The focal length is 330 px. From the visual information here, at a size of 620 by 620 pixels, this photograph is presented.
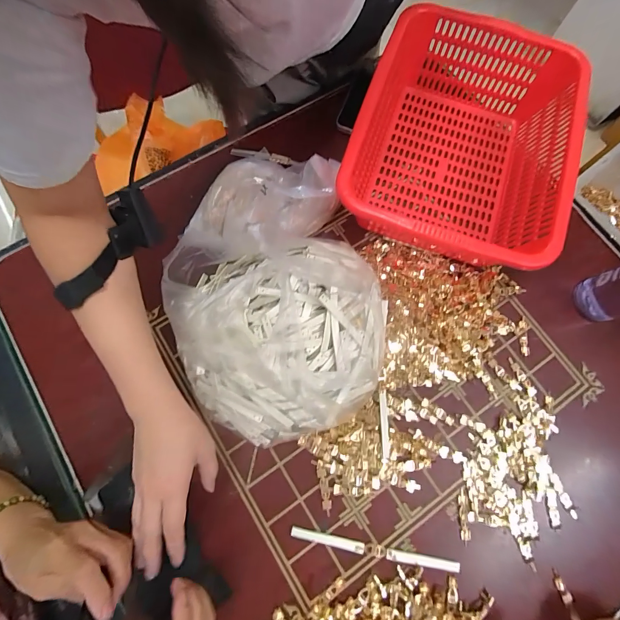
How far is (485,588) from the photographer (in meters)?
0.43

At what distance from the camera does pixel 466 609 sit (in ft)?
1.39

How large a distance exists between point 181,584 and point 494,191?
68.1cm

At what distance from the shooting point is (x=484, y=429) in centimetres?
47.0

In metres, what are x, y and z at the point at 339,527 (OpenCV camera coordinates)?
(0.041, 0.286, 0.449)

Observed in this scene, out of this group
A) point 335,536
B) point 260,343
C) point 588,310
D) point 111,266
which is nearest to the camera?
point 111,266

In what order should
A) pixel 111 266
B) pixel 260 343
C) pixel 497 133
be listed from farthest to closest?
1. pixel 497 133
2. pixel 260 343
3. pixel 111 266

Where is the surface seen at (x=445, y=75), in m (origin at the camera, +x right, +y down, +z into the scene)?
(0.243, -0.421, 0.563)

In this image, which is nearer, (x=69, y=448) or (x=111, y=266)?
(x=111, y=266)

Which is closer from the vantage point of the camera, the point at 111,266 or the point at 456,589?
the point at 111,266

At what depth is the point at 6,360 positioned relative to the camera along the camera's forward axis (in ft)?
1.66

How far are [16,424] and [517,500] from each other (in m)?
0.70

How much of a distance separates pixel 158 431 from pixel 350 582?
313 millimetres

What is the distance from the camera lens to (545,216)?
43.1 centimetres

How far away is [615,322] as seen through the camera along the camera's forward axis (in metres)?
0.53

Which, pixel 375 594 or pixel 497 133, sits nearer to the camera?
pixel 375 594

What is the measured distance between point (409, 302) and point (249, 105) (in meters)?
0.50

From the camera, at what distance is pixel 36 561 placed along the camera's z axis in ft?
1.04

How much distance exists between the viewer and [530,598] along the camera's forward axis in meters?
0.43

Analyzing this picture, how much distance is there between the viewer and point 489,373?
1.604 ft

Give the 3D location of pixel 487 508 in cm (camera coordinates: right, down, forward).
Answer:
(23.9, 26.5, 44.7)

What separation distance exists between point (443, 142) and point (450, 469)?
21.26 inches

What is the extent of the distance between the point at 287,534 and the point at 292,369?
0.756ft
